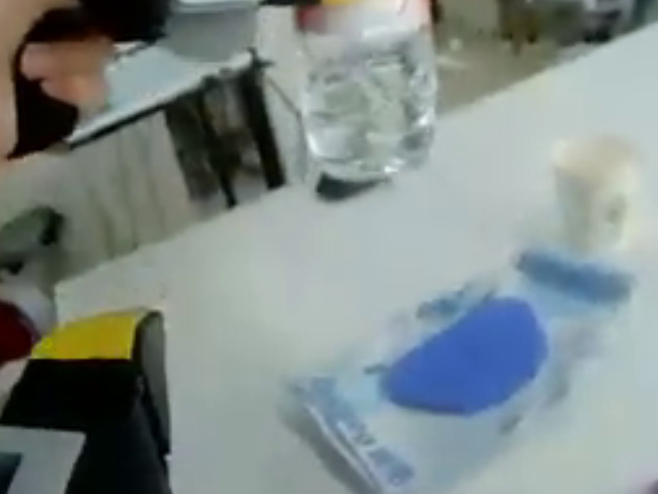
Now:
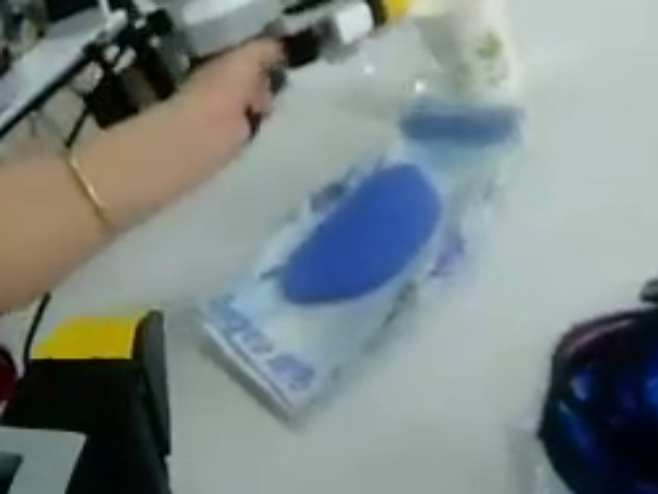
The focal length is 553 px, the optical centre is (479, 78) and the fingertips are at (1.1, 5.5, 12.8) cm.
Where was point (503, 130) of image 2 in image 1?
[615, 294]
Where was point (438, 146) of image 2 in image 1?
[550, 292]
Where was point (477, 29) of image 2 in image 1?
[609, 195]
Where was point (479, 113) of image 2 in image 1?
[595, 271]
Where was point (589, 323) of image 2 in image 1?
out of view
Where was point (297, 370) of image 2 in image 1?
[396, 467]
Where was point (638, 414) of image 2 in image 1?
out of view
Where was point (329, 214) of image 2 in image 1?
[440, 329]
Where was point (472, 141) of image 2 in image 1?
[583, 296]
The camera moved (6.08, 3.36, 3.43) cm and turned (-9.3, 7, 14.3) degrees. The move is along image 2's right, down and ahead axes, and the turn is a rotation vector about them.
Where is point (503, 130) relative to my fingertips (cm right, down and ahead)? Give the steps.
Same point in image 1: (615, 294)
Lens distortion: too large to triangulate
Estimated depth ≈ 33.3 cm
Right of the camera = (x - centre x) × depth / focal length = (503 - 479) × 33.3 / 553 = 1.4 cm
Down from the camera = (y - centre y) × depth / focal length = (130 - 78) × 33.3 / 553 = 3.1 cm
Offset = (right, down, depth) - fingertips = (1.4, 3.1, 33.3) - (1.1, 5.5, 12.8) = (0.3, -2.4, 20.5) cm
Is that point where the fingertips would close? no
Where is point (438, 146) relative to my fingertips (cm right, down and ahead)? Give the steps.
Same point in image 1: (550, 292)
Lens distortion: too large to triangulate
Estimated depth ≈ 35.3 cm
Right of the camera = (x - centre x) × depth / focal length = (438 - 479) × 35.3 / 553 = -2.6 cm
Down from the camera = (y - centre y) × depth / focal length = (146 - 78) × 35.3 / 553 = 4.3 cm
Offset = (right, down, depth) - fingertips = (-2.6, 4.3, 35.3) - (1.1, 5.5, 12.8) = (-3.7, -1.2, 22.5) cm
Is that point where the fingertips would close? no
